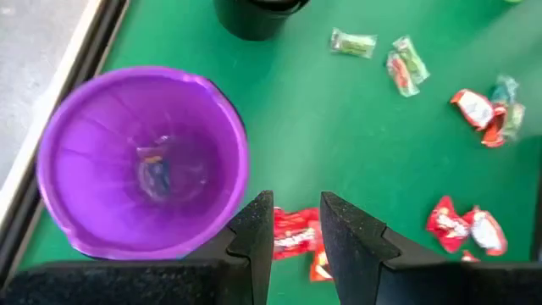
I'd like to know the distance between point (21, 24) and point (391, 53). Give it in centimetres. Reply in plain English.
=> Roughly 144.5 centimetres in a straight line.
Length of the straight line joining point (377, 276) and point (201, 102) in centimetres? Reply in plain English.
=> 24.0 centimetres or so.
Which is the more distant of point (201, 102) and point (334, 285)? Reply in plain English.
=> Point (334, 285), I'd say.
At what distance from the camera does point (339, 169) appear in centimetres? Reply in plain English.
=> Maybe 40.5 centimetres.
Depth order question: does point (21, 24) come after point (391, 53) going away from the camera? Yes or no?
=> yes
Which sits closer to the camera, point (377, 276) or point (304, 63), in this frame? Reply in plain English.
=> Point (377, 276), I think.
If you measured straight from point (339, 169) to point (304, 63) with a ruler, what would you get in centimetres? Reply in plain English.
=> Estimated: 16.9 centimetres.
